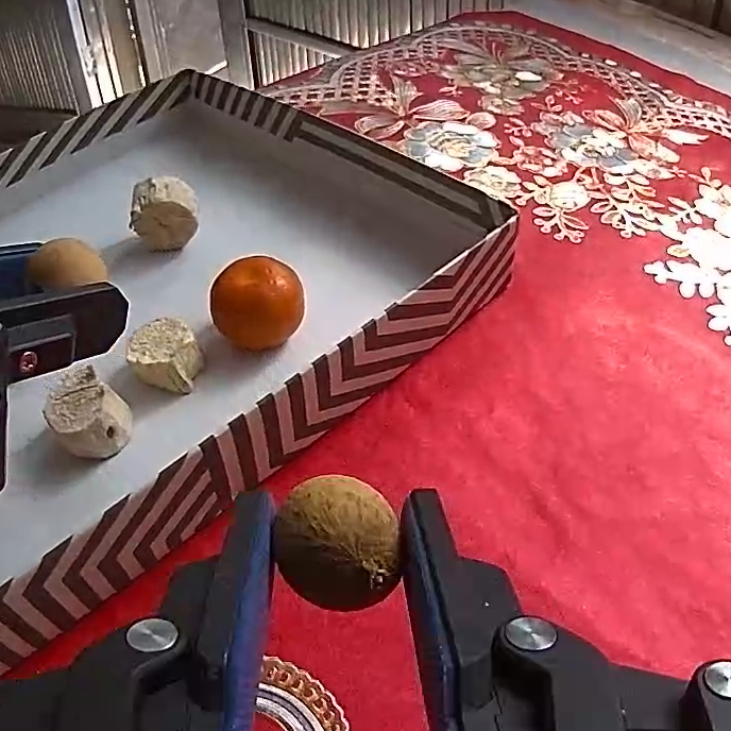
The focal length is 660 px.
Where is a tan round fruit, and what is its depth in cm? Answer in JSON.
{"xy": [334, 527], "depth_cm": 11.0}
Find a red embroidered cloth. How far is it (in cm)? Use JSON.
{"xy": [706, 441], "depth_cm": 19.9}
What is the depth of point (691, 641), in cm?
15.3
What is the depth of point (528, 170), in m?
0.316
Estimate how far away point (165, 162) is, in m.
0.338
